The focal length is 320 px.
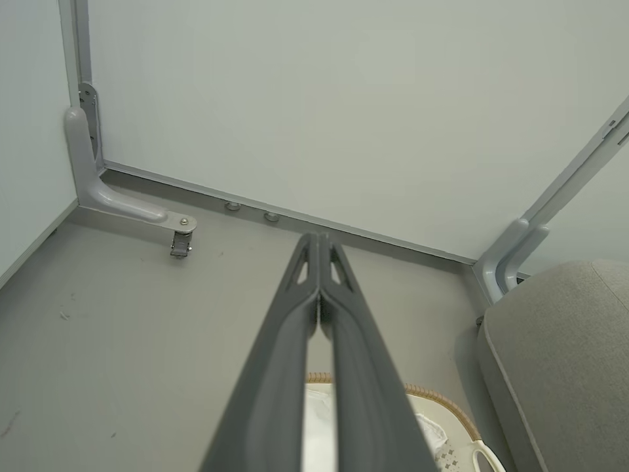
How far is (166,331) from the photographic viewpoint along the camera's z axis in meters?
0.549

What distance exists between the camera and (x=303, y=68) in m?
0.579

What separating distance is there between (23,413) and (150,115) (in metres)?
0.547

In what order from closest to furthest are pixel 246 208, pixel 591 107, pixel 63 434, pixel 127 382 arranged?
pixel 63 434 < pixel 127 382 < pixel 591 107 < pixel 246 208

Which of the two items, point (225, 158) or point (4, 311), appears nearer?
point (4, 311)

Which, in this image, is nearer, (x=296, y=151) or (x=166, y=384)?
(x=166, y=384)

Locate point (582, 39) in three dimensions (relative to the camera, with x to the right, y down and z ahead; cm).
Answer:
(46.9, -34.4, 54.1)

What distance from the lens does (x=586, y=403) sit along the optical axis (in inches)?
16.28

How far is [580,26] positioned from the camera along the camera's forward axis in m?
0.528

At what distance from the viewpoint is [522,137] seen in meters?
0.656

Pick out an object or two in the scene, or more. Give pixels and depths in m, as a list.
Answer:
- seat (596, 360): 0.424 m

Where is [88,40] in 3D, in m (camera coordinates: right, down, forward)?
(-0.403, -0.350, 0.548)

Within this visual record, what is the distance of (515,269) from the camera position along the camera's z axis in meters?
0.862

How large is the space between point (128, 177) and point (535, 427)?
996mm

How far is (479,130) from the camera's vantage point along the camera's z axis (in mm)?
646

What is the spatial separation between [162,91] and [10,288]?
446 millimetres

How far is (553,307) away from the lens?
1.675 feet

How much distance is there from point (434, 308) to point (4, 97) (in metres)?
0.899
